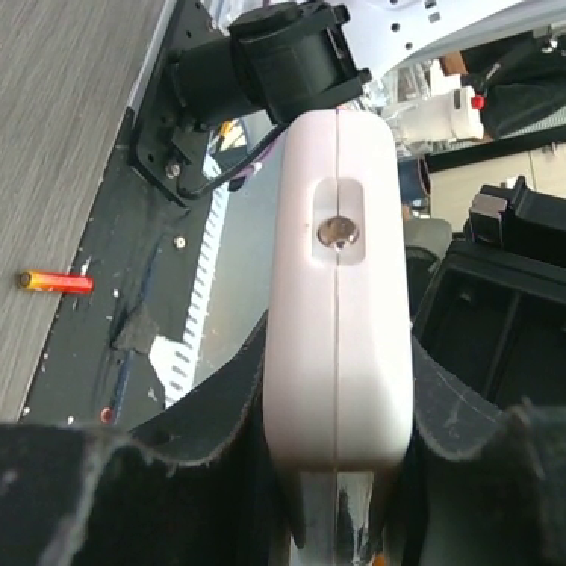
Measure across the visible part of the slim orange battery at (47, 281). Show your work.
Real span ≈ 4.3 cm
Endpoints: (18, 280), (92, 284)
Apparent span = sqrt((92 - 18)^2 + (284 - 280)^2) = 74 px
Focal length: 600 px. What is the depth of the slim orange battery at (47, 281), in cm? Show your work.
Distance from the camera = focal length * real span / apparent span = 600 * 4.3 / 74 = 34.9 cm
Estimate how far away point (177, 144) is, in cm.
44.9
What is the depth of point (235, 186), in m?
0.533
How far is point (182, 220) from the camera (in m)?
0.460
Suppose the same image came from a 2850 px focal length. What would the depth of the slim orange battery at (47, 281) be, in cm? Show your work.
Distance from the camera = focal length * real span / apparent span = 2850 * 4.3 / 74 = 165.6 cm
